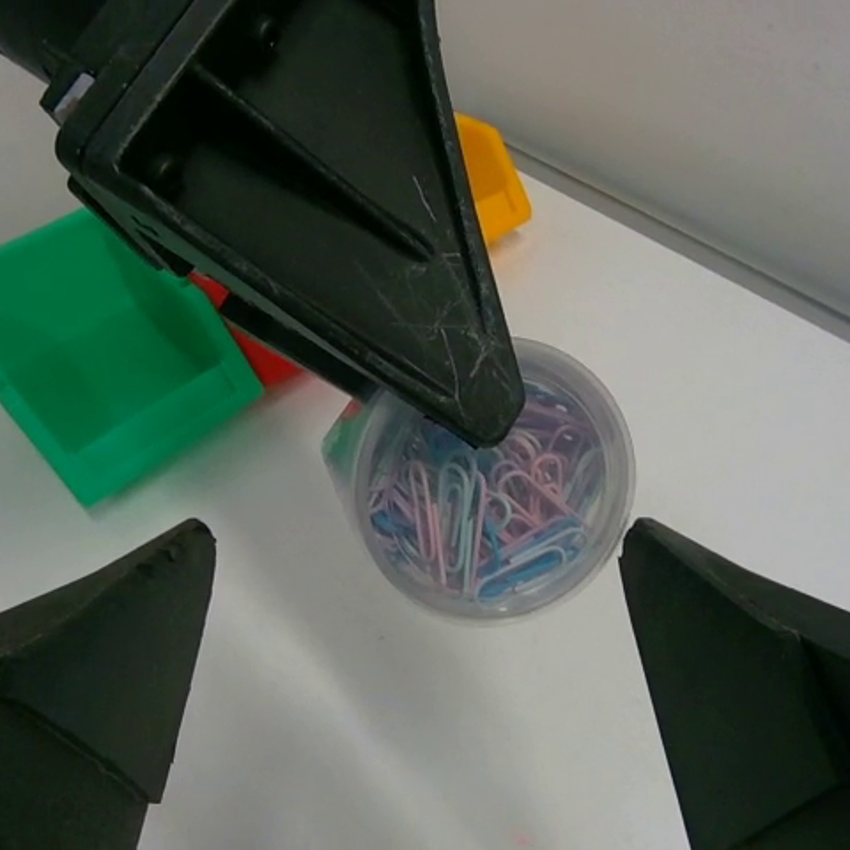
the green bin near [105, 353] left/right from fingers: left: 22 cm
the green bin depth along approach from fingertips: 28 cm
